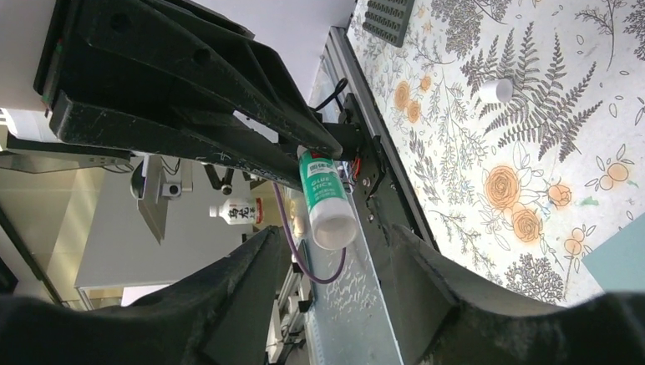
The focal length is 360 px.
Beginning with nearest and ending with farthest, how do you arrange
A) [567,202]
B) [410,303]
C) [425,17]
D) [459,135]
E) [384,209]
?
[410,303], [567,202], [459,135], [425,17], [384,209]

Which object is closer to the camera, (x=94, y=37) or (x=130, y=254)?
(x=94, y=37)

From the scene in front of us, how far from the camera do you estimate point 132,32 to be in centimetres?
14.3

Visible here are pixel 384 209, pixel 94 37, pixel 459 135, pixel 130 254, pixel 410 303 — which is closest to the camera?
pixel 410 303

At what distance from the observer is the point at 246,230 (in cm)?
255.7

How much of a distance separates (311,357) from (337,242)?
807 mm

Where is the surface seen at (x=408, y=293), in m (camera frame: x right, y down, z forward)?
(0.026, 0.033, 0.106)

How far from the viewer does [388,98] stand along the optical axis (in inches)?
20.65

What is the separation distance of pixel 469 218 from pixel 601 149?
5.59 inches

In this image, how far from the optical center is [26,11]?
0.140 meters

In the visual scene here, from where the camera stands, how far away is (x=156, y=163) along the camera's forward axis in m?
0.908

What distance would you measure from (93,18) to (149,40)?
20mm

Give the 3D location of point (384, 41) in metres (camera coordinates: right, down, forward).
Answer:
(0.090, -0.204, 0.518)

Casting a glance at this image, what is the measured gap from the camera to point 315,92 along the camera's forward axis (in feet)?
2.829

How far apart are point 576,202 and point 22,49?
326mm

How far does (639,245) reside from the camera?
0.695 feet

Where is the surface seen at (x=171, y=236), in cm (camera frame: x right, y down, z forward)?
(-99.7, 36.0, 242.6)

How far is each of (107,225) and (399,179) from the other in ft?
7.972

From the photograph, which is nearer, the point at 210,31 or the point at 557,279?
the point at 210,31

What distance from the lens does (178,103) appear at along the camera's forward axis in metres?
0.194

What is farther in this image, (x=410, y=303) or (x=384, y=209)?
(x=384, y=209)

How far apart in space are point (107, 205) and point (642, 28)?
2775 millimetres

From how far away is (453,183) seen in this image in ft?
1.251
